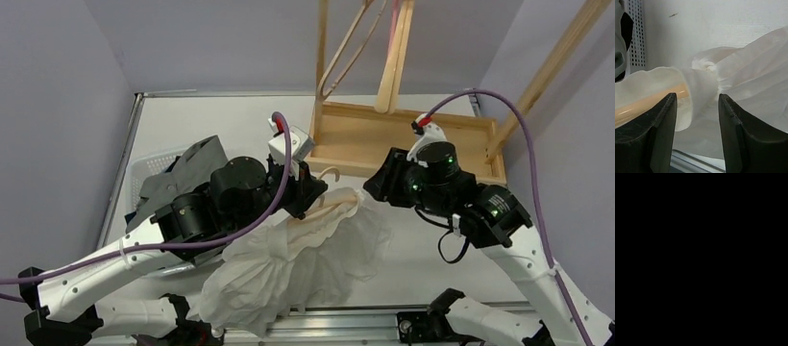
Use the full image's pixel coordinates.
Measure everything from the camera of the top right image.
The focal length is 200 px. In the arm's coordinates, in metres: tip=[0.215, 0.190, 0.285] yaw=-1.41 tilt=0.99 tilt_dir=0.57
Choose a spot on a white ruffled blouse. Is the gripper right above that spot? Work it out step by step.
White ruffled blouse: pixel (769, 76)
Spot straight below the gripper: (714, 90)
Offset right in the image: about 0.035 m
Offset up in the image: about 0.011 m
Image right, in the arm's axes = (cos(yaw), sin(yaw)) = (cos(-1.41), sin(-1.41)) = (0.160, -0.987)
Image up, in the arm's axes = (-sin(yaw), cos(yaw)) = (0.987, 0.160)
Move = offset right * image right + offset up * image up = 0.035 * (0.160, -0.987) + 0.011 * (0.987, 0.160) = (0.016, -0.033) m
Goal = tip + move = (0.215, 0.190) + (0.016, -0.033) = (0.231, 0.157) m
Length of the move = sqrt(0.016^2 + (-0.033)^2) = 0.037 m
Lined up (within 0.02 m)? 0.037 >= 0.02, so no
